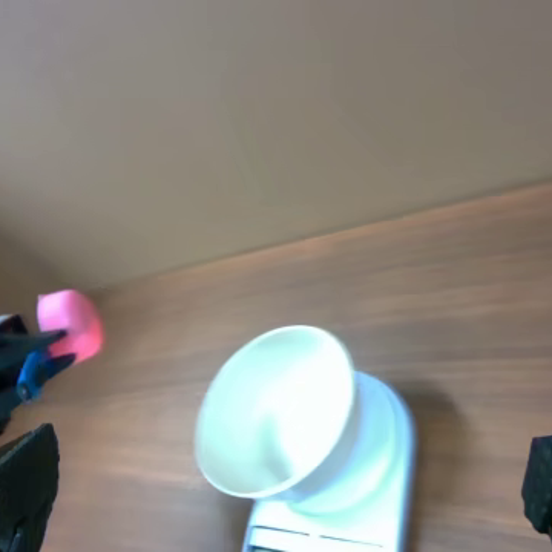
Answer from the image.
The scale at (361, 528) is located 372 mm from the end effector's fingertips.
